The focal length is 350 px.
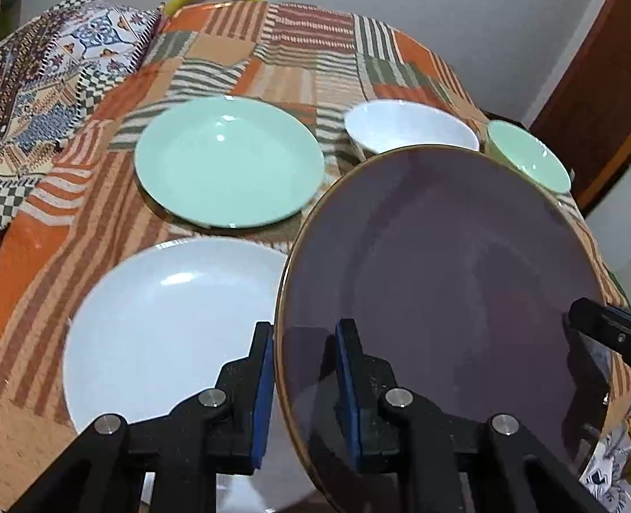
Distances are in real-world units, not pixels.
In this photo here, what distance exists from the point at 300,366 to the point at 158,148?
0.276 meters

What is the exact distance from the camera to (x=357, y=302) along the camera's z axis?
5.24 inches

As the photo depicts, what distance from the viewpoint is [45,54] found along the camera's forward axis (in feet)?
1.407

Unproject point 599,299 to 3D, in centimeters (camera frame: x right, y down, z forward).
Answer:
(16.6, 2.7, 15.4)

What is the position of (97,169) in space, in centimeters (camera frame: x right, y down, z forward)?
(-23.5, -9.2, 31.5)

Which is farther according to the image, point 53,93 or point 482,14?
point 482,14

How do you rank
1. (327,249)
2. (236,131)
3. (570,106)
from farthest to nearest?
1. (570,106)
2. (236,131)
3. (327,249)

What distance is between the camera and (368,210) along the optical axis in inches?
5.58

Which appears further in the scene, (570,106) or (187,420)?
(570,106)

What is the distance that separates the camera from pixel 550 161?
0.420 metres

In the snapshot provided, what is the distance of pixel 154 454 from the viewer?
0.063m

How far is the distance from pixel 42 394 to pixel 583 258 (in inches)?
13.83

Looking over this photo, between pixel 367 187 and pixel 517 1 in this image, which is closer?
pixel 367 187

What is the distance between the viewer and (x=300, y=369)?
114mm

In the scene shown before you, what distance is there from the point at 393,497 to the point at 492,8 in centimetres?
208.4

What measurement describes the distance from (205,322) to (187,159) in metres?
0.172

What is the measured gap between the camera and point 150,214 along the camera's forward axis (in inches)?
10.69

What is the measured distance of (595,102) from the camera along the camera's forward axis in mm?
1452

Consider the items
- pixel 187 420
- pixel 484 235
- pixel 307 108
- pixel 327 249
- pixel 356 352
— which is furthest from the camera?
pixel 307 108

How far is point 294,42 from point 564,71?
213.0 centimetres

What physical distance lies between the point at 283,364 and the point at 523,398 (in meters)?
0.116

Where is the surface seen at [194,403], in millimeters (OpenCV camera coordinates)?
(-29, 36, 76)

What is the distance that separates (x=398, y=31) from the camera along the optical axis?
0.729 meters
